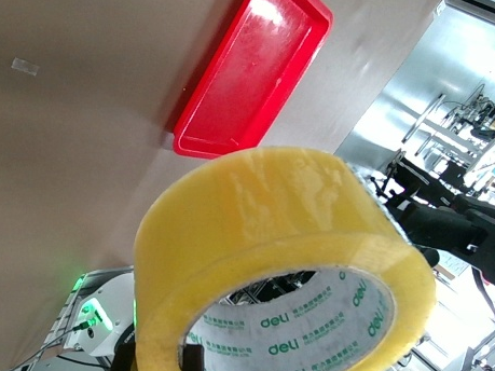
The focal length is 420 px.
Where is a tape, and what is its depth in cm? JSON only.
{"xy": [270, 259], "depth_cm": 12.2}
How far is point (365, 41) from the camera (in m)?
1.004
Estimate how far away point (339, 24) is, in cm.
87.8
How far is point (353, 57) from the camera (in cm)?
101.9
